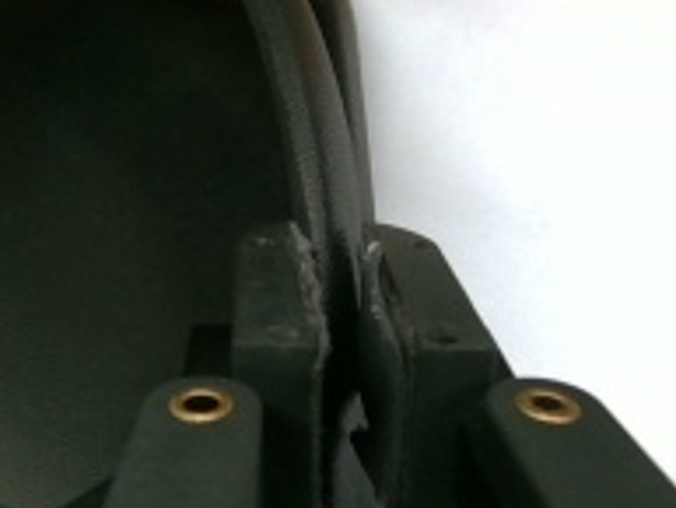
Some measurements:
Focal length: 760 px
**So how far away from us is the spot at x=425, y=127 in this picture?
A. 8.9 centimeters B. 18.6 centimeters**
B

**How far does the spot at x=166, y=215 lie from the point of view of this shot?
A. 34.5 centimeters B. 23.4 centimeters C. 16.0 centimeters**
C

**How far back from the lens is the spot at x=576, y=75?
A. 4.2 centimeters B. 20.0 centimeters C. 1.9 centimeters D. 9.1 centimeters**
B

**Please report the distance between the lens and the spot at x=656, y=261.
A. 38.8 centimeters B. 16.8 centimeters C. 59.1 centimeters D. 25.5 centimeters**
B

